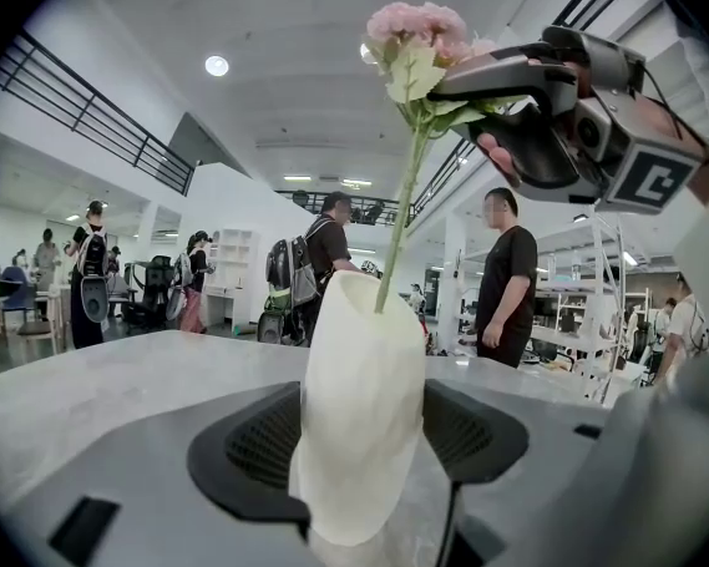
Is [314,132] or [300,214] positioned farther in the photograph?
[314,132]

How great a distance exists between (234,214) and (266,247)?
3.191 ft

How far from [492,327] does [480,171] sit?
6.946 ft

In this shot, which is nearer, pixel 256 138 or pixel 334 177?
pixel 256 138

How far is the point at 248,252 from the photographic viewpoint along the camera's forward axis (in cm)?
322.0

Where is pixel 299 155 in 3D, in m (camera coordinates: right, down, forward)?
(-1.989, -4.635, 5.987)

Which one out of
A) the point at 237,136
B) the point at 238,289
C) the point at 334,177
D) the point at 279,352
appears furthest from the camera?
the point at 334,177

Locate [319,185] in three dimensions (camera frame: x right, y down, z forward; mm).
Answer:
(-1533, -4302, 7697)

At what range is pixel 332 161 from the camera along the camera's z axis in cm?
629.6

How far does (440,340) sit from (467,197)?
2074 mm

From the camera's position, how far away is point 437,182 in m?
3.824

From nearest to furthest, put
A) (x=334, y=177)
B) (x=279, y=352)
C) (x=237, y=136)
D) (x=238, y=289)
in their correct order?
(x=279, y=352)
(x=238, y=289)
(x=237, y=136)
(x=334, y=177)

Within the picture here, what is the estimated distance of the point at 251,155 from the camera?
537.2cm

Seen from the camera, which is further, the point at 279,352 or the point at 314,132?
the point at 314,132

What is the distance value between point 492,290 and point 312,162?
24.737ft

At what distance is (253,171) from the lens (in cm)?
584.4

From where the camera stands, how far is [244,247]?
323.1 cm

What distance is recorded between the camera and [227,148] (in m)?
4.268

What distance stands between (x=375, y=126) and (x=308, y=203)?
301.6cm

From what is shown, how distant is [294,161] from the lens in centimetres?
630.5

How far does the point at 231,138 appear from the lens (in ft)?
13.874

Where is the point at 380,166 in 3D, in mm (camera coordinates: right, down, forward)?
(931, -4352, 6342)

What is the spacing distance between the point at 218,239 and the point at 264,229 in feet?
3.118
